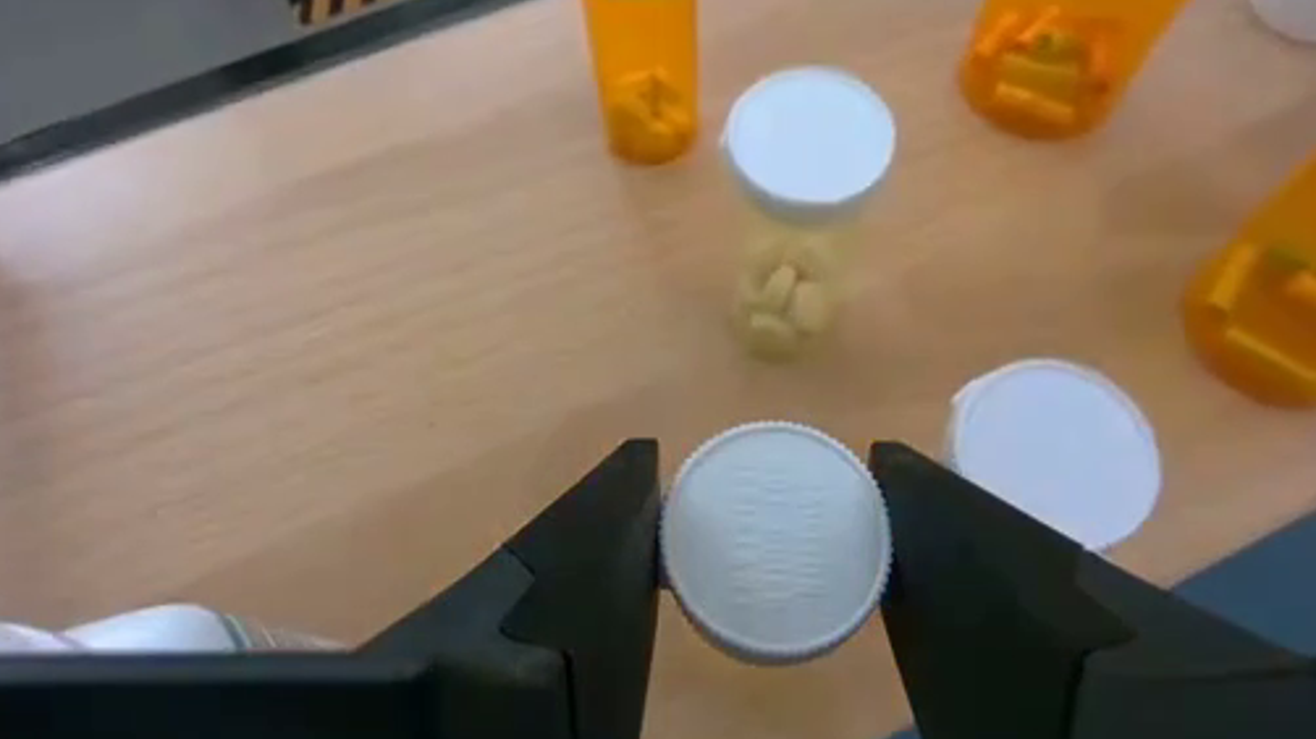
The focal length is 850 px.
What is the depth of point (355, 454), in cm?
17.3
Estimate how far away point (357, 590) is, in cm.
16.2
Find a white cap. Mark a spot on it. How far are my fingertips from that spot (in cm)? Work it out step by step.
Where the fingertips would meet: at (767, 479), depth ≈ 11.0 cm
White cap: at (1055, 452), depth ≈ 10.8 cm
Ahead = object depth − fingertip depth = 10.8 − 11.0 = -0.2 cm
Right of the fingertips ≈ 3.7 cm
Down from the fingertips ≈ -0.4 cm
Distance = √(ahead² + right² + down²) = √((-0.2)² + 3.7² + (-0.4)²) = 3.7 cm
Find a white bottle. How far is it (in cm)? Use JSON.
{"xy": [777, 538], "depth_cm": 9.3}
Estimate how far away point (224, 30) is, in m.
1.52
